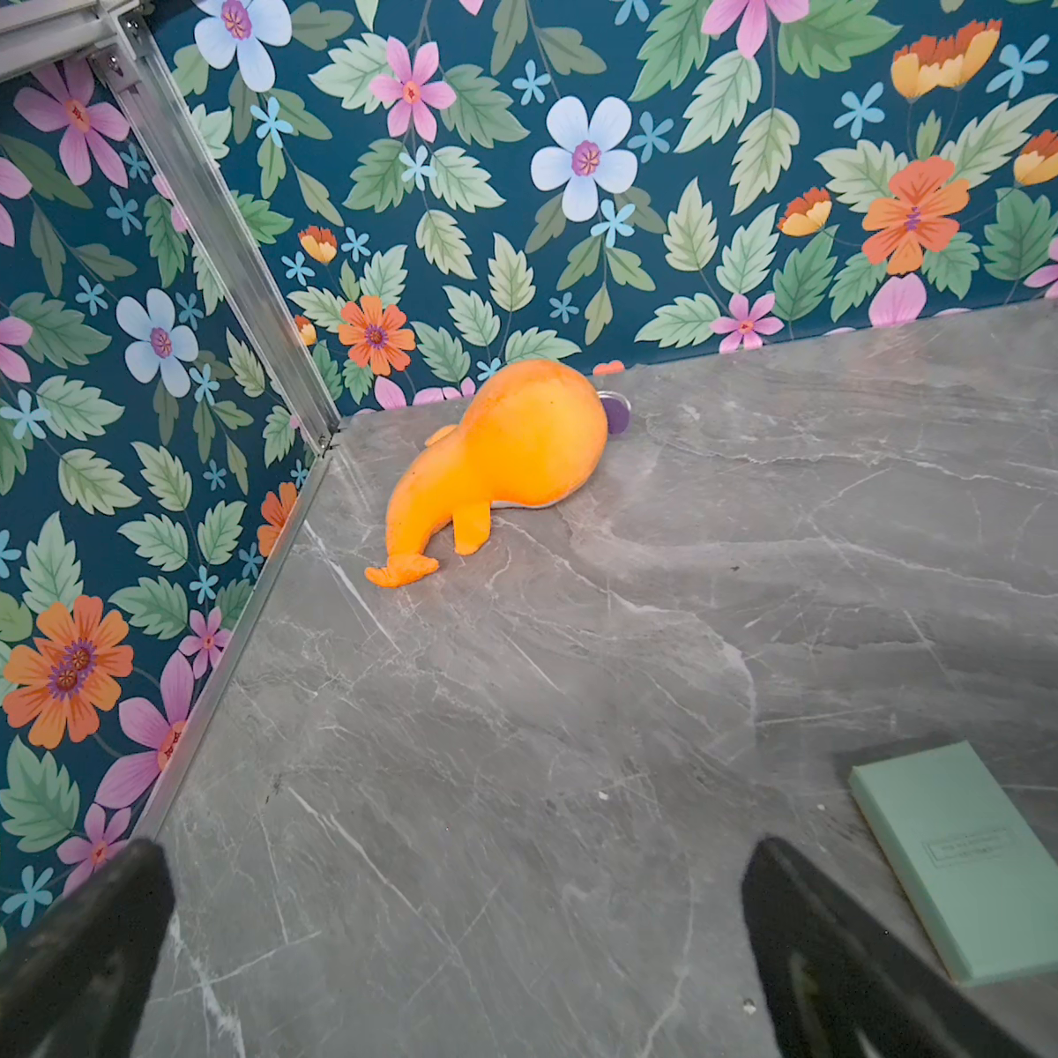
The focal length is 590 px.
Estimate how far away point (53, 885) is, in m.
0.409
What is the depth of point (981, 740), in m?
0.295
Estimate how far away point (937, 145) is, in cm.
45.0
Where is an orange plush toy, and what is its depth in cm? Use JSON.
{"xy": [501, 460], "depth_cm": 46.1}
